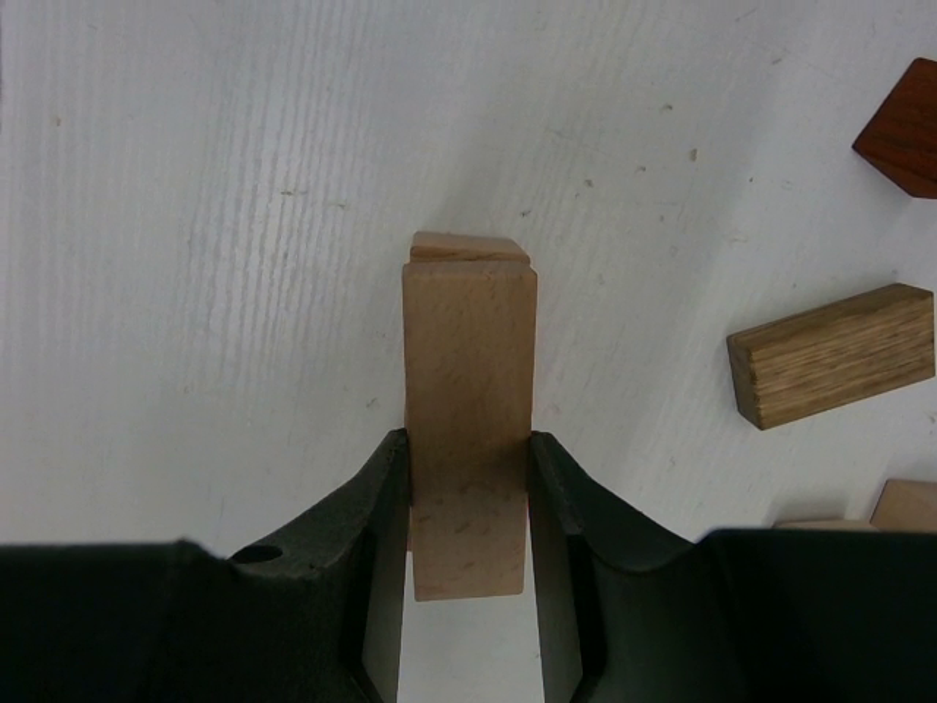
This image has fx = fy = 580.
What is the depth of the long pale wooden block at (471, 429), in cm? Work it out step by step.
Real size ≈ 2.9 cm
Edges: (409, 431), (530, 428)
Size in the image = √((530 − 409)² + (431 − 428)²) = 121 px
Distance = focal length × real size / size in the image = 580 × 2.9 / 121 = 13.9 cm
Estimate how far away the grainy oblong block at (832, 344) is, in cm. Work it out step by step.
Real size ≈ 3.1 cm
Edges: (821, 308), (851, 401)
Size in the image = √((851 − 821)² + (401 − 308)²) = 98 px
Distance = focal length × real size / size in the image = 580 × 3.1 / 98 = 18.3 cm
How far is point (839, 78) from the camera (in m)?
0.163
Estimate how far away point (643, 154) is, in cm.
16.7
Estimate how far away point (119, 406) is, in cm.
17.6
